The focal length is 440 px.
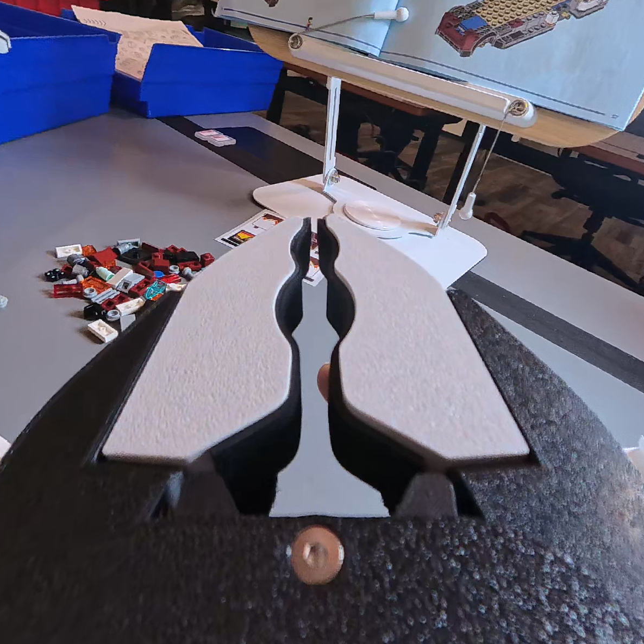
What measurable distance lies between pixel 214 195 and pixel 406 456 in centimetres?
41.3

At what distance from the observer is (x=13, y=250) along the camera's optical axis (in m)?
0.29

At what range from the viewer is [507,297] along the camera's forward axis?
40.4 centimetres

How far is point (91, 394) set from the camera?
2.96 inches

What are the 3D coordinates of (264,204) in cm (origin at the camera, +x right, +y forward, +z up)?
(-5.9, 43.4, 12.4)

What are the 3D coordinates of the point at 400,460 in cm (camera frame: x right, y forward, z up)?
(1.2, 7.1, -2.0)

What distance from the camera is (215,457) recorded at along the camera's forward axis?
0.07 m

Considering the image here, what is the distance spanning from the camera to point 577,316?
1.335 ft

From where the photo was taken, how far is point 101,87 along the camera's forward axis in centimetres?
51.2

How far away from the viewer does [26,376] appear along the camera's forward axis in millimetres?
224

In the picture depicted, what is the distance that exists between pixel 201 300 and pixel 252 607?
5.7cm

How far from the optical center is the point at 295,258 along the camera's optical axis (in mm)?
107

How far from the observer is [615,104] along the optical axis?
11.10 inches

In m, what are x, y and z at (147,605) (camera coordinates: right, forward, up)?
(-0.018, 0.051, -0.028)
